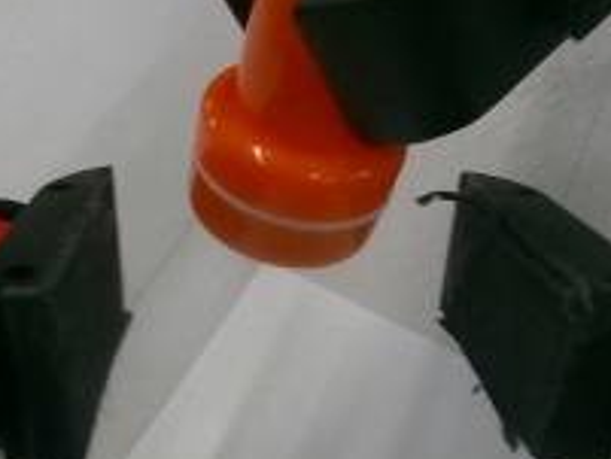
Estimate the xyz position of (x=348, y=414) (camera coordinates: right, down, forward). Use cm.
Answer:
(1.0, 4.5, 15.9)

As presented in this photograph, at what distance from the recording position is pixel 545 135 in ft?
0.719

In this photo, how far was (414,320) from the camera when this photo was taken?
0.576 feet

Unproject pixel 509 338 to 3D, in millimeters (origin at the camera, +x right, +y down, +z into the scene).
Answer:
(25, 14, 84)

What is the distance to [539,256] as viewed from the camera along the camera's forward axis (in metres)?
0.081

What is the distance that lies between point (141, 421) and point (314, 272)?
61 millimetres

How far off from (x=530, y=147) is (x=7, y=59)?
0.580ft

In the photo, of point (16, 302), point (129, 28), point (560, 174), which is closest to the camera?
point (16, 302)

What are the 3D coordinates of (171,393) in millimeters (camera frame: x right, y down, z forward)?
(-33, 41, 159)

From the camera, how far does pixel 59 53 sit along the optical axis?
0.228 meters

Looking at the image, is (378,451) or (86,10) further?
(86,10)

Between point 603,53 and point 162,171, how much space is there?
15.9 cm

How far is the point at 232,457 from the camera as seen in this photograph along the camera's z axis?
0.150m

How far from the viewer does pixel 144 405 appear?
15.6 centimetres

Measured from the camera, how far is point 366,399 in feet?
0.530

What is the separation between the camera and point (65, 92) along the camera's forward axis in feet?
0.713

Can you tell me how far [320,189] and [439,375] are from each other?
0.098 metres

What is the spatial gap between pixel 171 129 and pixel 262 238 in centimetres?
13.2

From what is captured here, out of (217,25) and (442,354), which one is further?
(217,25)

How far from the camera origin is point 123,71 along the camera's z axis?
22.5 cm

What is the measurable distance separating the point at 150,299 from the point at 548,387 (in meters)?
0.119

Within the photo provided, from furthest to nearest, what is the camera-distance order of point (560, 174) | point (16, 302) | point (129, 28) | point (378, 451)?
point (129, 28) > point (560, 174) > point (378, 451) > point (16, 302)

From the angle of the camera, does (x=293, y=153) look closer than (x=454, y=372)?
Yes
